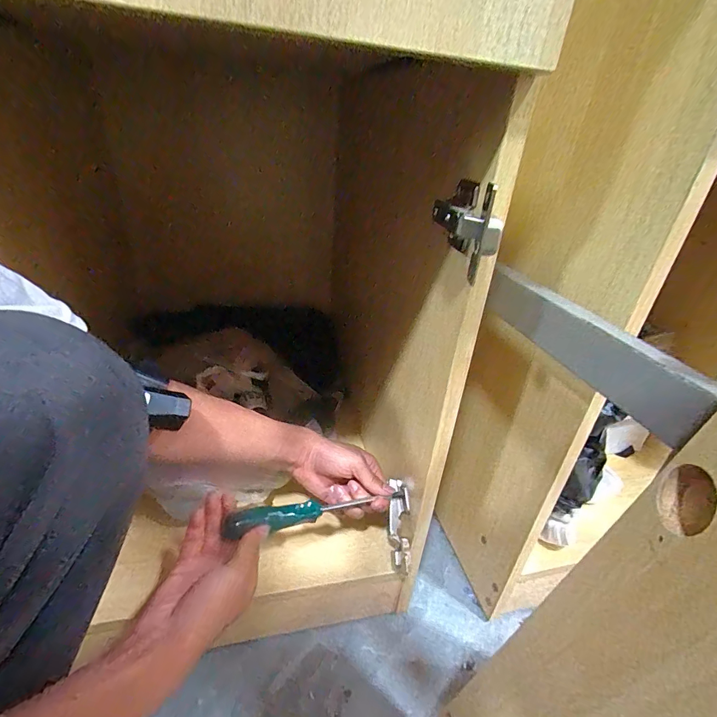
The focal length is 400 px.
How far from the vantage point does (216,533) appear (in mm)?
394

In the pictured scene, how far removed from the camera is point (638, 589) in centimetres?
20.8

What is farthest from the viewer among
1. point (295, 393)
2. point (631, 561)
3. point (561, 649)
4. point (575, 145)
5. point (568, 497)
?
point (295, 393)

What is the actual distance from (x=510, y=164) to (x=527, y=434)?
0.292 metres

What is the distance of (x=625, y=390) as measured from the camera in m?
0.262

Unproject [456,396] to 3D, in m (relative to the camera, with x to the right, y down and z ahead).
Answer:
(0.093, 0.036, 0.377)

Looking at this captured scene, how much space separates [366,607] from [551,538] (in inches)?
9.86

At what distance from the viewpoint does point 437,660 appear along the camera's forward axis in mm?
488

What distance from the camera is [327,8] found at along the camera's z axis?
0.193 m

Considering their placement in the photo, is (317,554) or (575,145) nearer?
(575,145)

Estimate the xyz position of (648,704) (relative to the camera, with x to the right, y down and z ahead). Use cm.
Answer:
(13.2, 15.8, 18.3)

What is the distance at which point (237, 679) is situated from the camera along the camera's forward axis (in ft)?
1.480

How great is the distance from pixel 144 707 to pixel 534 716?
24.9 centimetres

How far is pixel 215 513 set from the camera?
39.4cm

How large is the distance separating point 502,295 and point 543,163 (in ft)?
0.454

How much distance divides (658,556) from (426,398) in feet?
0.723

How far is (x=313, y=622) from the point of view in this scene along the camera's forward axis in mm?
499

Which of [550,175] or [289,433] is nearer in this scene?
[550,175]

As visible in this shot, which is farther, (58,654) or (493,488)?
(493,488)

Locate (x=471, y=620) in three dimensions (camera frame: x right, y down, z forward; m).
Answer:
(0.151, 0.349, 0.533)

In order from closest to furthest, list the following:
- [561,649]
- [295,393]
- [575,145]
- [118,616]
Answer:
1. [561,649]
2. [575,145]
3. [118,616]
4. [295,393]

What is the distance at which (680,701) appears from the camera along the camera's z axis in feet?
0.555

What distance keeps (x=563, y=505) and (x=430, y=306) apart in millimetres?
334
